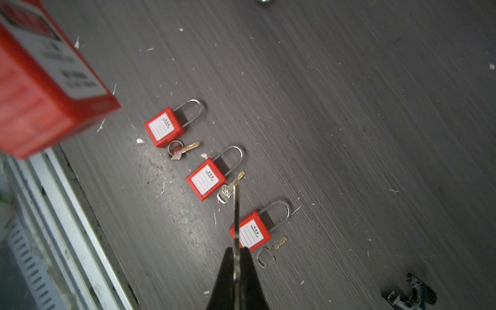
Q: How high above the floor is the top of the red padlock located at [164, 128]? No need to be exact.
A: 2 cm
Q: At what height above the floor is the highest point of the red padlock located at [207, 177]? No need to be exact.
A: 2 cm
